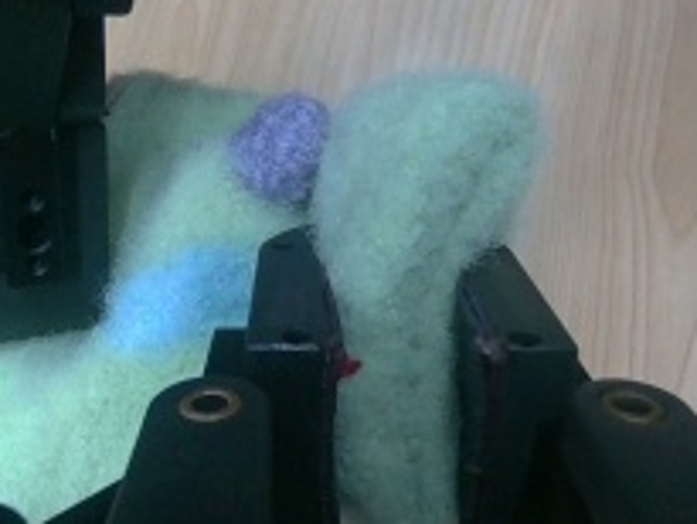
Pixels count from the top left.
What is the distance between the camera and the point at (x=15, y=15)?
a: 2.9 in
b: 1.7 in
a

The point at (x=294, y=120) or the point at (x=154, y=22): which one is nearer the camera?
a: the point at (x=294, y=120)
b: the point at (x=154, y=22)
a

If you measured straight from the point at (x=154, y=22) to the point at (x=294, y=120) with a ruler, what would you get?
a: 11.1 in
b: 86.8 in
c: 43.8 in
d: 22.1 in
a

For this image, is the point at (x=549, y=117) less than 4 in away from the camera?
a: Yes
b: No
b

